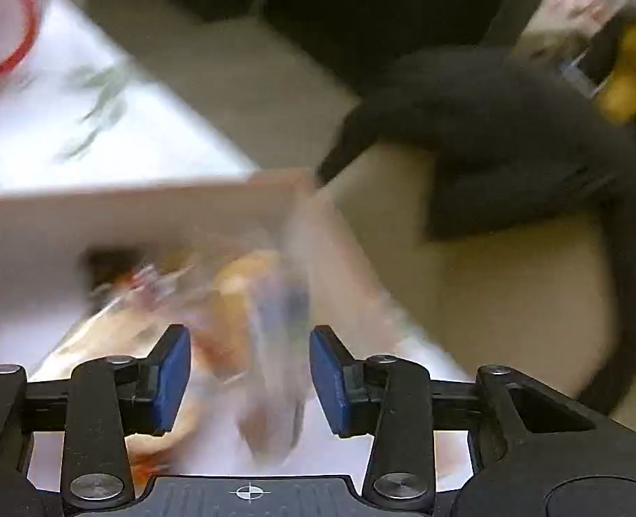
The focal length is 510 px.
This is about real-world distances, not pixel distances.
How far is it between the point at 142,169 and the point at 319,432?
0.222 meters

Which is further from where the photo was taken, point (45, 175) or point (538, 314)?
point (538, 314)

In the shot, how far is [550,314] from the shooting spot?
57.5 cm

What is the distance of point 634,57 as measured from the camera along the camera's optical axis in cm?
158.7

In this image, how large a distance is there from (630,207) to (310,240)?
0.403 m

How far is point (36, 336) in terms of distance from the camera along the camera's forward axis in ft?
0.813

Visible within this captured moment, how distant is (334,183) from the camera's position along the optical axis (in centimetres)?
70.3

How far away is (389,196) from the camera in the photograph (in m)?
0.656

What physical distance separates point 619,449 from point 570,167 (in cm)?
53.4

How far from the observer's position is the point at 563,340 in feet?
1.861

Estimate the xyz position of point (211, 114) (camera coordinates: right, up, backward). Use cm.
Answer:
(-36.5, 49.9, -170.4)

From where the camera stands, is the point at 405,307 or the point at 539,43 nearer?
the point at 405,307

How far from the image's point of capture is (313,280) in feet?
1.042

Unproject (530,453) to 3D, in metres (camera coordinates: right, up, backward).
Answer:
(0.033, -0.030, -0.070)

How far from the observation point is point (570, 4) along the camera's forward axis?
3.408 metres

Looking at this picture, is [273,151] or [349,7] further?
[349,7]

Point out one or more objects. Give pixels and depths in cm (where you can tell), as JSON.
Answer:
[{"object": "wrapped snacks", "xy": [136, 329], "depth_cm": 25.0}, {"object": "blurred clear-wrapped snack", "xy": [281, 364]}, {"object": "black coat", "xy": [557, 150], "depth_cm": 53.5}, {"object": "pink cardboard box", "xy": [26, 240], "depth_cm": 23.8}]

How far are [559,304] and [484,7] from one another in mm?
1425
